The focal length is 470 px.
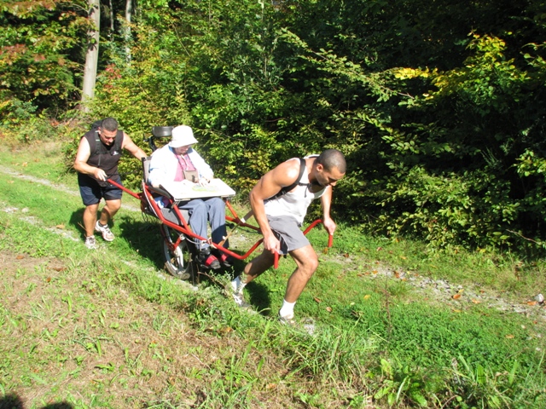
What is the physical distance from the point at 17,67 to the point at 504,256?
16453mm

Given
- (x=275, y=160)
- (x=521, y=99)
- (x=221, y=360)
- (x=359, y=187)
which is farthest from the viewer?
(x=275, y=160)

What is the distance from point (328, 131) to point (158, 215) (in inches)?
154

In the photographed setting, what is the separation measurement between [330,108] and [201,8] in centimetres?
636

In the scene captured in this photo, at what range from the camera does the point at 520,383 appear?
303 centimetres

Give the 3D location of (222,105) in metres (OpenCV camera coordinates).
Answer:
(-1.00, -1.96, 9.21)

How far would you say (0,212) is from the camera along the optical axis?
7902mm

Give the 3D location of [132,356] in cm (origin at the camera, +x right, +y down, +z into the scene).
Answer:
(-115, 125, 383)

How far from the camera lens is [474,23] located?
21.6ft

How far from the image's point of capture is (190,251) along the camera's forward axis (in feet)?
17.9

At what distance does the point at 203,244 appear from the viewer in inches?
197

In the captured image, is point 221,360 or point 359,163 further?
point 359,163

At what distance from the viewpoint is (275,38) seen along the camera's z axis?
8648mm

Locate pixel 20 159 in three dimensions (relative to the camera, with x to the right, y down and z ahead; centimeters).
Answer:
(-705, -125, 1309)

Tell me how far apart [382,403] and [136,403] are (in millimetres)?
1713

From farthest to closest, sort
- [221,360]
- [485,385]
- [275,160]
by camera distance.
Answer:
[275,160] → [221,360] → [485,385]

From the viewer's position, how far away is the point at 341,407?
315 centimetres

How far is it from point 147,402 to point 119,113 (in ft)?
29.4

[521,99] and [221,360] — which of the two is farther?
[521,99]

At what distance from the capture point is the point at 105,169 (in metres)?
6.38

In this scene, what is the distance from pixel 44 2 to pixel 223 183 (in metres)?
13.3

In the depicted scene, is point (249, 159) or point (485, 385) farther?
point (249, 159)

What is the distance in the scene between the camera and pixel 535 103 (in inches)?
229
